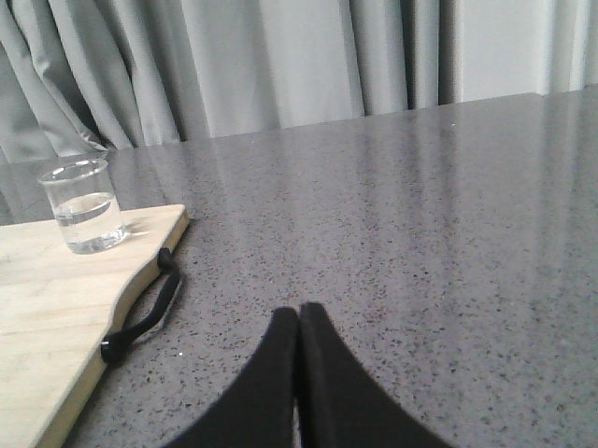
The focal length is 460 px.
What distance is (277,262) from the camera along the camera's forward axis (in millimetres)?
331

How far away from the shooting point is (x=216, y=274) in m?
0.328

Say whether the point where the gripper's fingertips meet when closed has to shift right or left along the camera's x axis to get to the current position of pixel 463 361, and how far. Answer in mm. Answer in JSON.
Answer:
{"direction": "right", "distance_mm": 75}

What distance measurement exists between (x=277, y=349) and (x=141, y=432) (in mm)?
151

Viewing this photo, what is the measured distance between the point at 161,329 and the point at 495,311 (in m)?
0.192

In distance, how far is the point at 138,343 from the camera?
0.267 metres

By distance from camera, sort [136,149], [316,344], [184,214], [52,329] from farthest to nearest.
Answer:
[136,149], [184,214], [52,329], [316,344]

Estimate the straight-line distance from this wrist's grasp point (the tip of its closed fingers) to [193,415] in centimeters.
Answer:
12.1

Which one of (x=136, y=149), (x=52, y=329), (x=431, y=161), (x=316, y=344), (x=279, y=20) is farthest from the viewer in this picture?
(x=136, y=149)

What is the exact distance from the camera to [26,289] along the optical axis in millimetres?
311

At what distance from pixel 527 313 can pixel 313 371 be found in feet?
0.654

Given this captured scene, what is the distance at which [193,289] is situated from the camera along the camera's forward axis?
0.313 meters

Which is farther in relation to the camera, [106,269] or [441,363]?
[106,269]

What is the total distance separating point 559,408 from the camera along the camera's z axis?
0.611ft

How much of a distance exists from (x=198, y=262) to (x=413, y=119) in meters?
0.427

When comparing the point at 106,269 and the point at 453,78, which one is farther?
the point at 453,78

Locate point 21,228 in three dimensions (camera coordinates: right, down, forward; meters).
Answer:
(-0.258, 0.013, 0.424)

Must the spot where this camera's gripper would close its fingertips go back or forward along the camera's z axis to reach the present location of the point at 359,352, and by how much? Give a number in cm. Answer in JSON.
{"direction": "forward", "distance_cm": 11.6}

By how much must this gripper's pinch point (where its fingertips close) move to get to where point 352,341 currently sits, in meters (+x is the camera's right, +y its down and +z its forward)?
(0.026, 0.035, 0.124)

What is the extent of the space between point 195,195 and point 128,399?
29.1 cm

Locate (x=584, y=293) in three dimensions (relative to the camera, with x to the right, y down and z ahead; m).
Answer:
(0.153, 0.043, 0.251)

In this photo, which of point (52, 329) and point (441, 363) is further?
point (52, 329)

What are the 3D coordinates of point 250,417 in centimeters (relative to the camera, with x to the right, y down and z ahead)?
(-0.8, 3.0, 6.8)

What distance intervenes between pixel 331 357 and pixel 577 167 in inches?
16.28

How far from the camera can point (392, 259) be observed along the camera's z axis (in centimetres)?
31.3

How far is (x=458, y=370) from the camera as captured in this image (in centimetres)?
21.3

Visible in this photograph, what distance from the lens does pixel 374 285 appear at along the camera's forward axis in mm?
286
